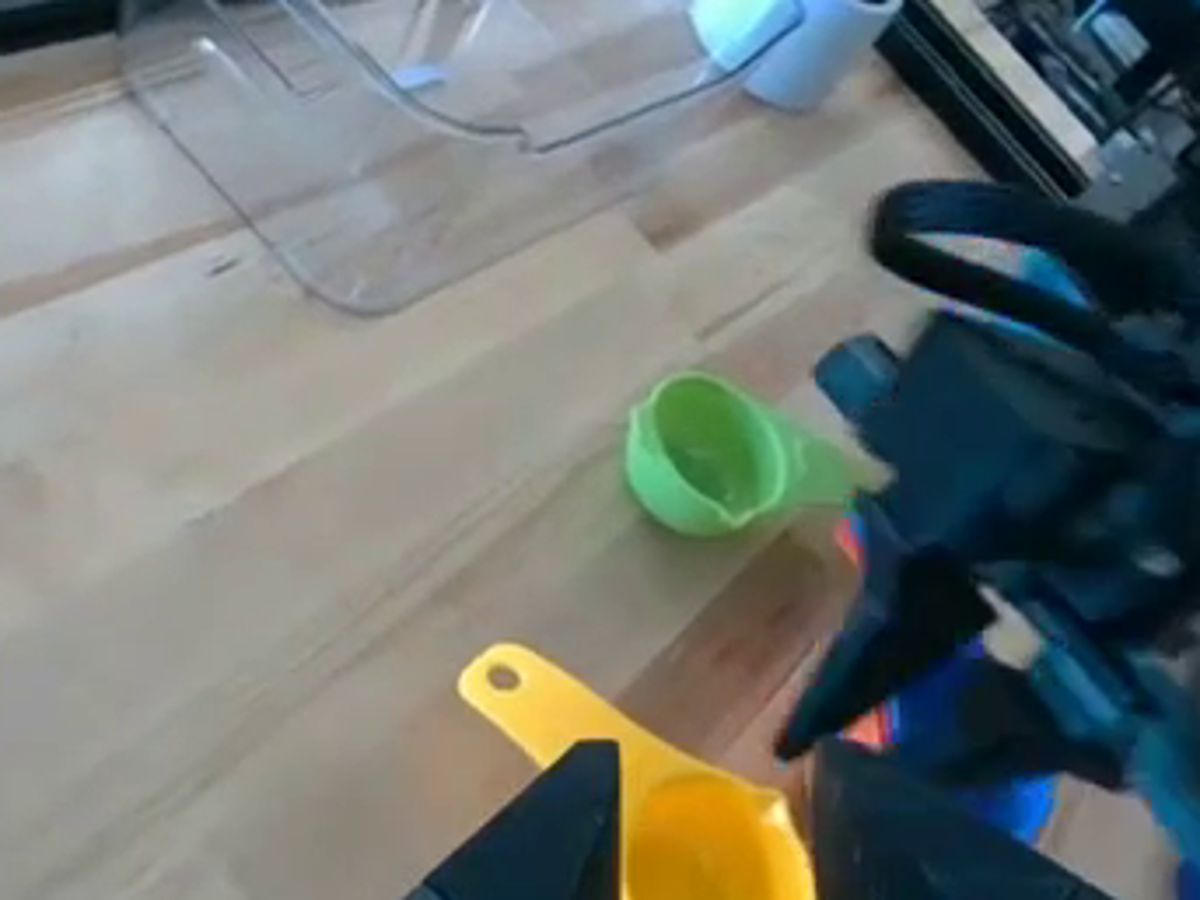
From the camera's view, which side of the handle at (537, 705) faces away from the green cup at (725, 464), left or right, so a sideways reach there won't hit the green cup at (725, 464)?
left
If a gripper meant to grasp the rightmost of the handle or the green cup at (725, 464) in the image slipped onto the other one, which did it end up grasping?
the handle
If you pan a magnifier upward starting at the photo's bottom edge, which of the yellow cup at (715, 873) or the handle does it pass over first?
the yellow cup
